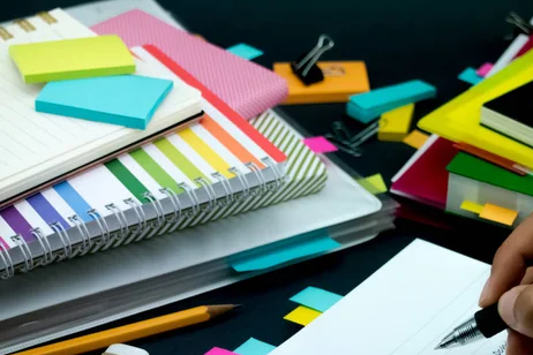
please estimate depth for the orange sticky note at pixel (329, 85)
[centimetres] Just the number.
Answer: 95.5
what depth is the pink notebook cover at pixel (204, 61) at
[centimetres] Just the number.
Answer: 89.6
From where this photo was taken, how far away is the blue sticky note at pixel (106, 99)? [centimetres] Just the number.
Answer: 77.5
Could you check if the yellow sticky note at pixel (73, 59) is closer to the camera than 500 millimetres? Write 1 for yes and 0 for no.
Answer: 0
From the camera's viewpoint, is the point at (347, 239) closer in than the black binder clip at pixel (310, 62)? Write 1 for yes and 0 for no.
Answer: 1
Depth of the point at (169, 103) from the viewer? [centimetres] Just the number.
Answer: 78.4
